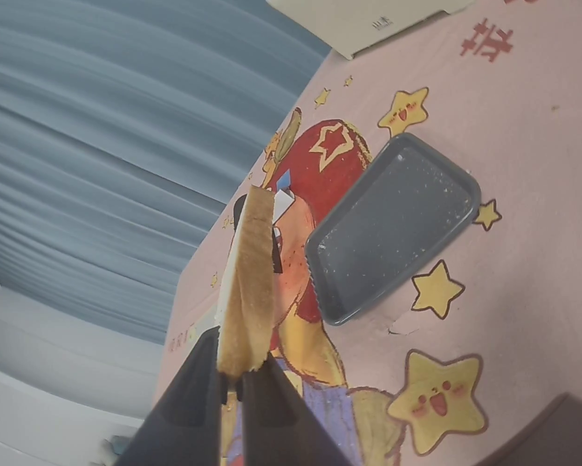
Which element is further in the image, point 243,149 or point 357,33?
point 243,149

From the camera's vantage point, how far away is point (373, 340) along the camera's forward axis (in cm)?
17.8

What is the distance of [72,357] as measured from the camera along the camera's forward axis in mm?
2321

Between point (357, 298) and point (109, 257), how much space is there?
1.95 metres

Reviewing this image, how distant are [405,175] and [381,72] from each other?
0.533 ft

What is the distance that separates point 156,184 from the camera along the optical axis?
108.2cm

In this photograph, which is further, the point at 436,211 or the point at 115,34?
the point at 115,34

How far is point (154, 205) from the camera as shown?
1.19 m

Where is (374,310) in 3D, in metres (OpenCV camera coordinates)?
(0.067, 0.060, 0.188)

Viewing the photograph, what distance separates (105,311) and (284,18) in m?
3.21

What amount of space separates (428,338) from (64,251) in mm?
2303

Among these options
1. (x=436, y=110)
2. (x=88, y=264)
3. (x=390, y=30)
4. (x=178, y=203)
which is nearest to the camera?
(x=436, y=110)

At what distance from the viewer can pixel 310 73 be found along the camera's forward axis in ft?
2.73

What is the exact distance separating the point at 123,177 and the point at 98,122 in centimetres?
31.2

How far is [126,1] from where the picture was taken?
492 millimetres

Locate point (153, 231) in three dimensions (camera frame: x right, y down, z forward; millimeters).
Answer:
(-859, 1, 1359)

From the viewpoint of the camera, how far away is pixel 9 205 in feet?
3.26

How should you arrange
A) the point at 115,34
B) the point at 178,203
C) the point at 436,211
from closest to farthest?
the point at 436,211, the point at 115,34, the point at 178,203

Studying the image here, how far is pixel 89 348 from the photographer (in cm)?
249.5

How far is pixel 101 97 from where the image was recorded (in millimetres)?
729

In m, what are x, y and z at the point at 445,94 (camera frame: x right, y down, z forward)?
(0.142, -0.114, 0.180)

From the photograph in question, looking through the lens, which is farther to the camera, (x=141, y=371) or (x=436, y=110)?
(x=141, y=371)

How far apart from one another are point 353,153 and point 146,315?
2.84m
